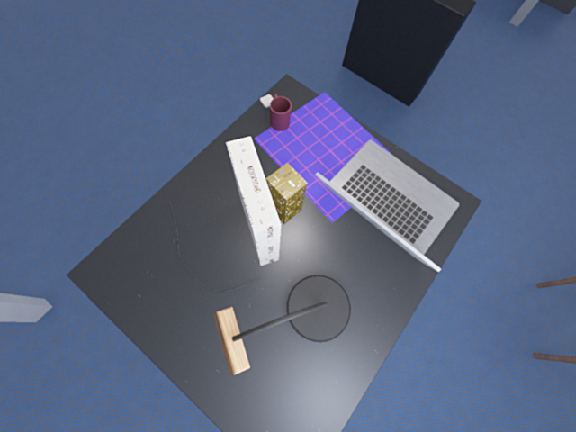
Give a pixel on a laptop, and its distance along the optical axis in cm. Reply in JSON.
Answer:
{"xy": [393, 199], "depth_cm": 88.8}

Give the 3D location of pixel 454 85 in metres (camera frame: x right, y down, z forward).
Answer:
(1.222, -0.957, 2.165)

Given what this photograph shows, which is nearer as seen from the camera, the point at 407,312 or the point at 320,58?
the point at 407,312

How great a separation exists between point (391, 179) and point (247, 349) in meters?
0.64

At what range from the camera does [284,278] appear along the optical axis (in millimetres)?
803

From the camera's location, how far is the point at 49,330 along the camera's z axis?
147.0 centimetres

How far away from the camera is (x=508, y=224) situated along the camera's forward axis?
1.79m

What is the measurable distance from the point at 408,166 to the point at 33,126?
2.26 meters

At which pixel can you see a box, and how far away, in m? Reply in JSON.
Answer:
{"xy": [256, 200], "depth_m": 0.555}

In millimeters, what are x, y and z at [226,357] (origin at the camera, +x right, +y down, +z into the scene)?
(-91, 209, 434)

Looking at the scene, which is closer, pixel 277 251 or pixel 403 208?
pixel 277 251

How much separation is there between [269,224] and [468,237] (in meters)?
1.64

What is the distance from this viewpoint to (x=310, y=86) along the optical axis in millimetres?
2102

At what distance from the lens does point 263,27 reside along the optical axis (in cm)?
229.3

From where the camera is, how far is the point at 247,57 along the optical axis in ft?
7.14

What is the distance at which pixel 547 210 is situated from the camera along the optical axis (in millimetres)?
1834

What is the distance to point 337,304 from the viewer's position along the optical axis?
767 millimetres

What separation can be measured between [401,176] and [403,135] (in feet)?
4.02

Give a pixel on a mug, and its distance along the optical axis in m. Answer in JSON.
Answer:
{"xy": [277, 119], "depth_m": 0.917}

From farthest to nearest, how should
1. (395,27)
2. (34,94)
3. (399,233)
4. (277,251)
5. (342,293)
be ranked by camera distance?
(34,94)
(395,27)
(399,233)
(342,293)
(277,251)
